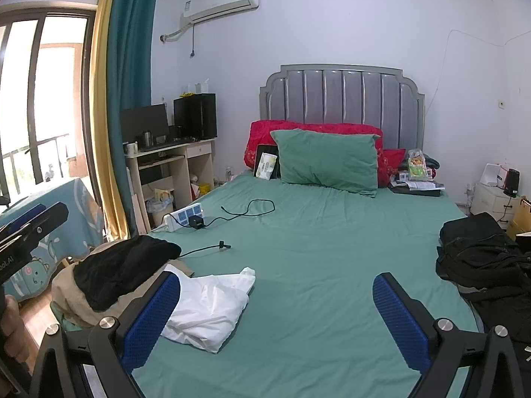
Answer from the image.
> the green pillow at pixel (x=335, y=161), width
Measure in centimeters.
32.0 centimeters.
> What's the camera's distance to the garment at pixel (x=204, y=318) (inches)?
16.6 inches.
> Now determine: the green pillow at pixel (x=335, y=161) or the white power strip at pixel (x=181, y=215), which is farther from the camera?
The green pillow.
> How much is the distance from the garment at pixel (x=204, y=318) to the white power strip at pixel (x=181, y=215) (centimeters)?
58.5 centimeters.
